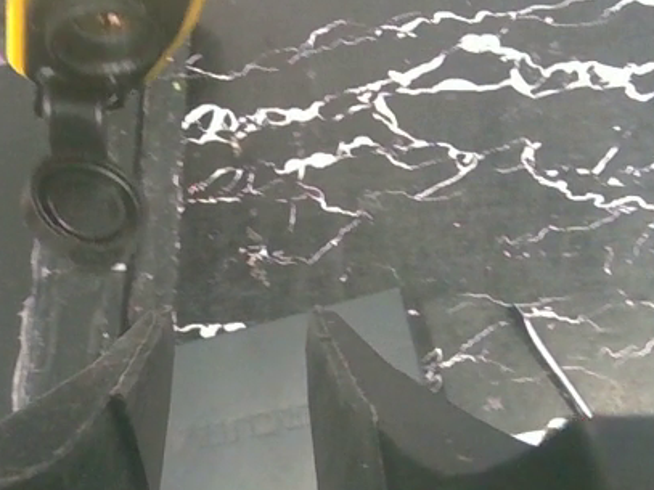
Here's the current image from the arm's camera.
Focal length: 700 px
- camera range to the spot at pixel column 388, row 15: 43 cm
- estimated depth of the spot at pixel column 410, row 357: 34 cm
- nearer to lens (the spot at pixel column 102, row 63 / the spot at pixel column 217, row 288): the spot at pixel column 102, row 63
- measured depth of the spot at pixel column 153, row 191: 43 cm
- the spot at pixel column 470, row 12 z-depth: 41 cm
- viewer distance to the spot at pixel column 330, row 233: 39 cm
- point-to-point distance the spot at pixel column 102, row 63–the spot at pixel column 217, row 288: 29 cm
